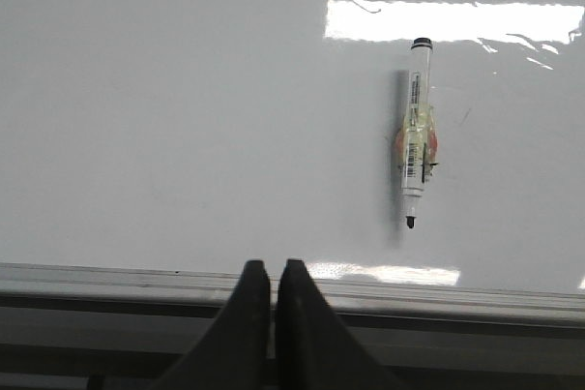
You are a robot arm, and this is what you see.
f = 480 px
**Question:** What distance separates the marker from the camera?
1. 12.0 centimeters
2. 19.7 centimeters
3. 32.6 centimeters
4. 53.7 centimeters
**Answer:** 3.

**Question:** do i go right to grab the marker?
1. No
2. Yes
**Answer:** 2.

